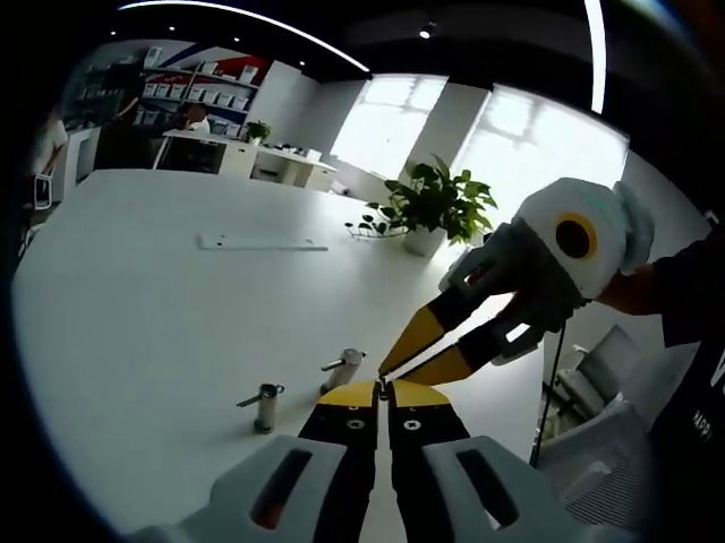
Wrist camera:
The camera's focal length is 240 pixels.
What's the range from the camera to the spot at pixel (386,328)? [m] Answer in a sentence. It's roughly 0.385m from the lens.
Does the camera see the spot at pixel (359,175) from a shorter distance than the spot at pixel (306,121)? yep
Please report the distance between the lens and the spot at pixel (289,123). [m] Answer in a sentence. I'd estimate 4.433m.
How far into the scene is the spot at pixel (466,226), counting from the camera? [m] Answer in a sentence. The spot at pixel (466,226) sits about 0.819m away.
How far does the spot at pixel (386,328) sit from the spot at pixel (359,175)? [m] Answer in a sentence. It's about 3.605m.
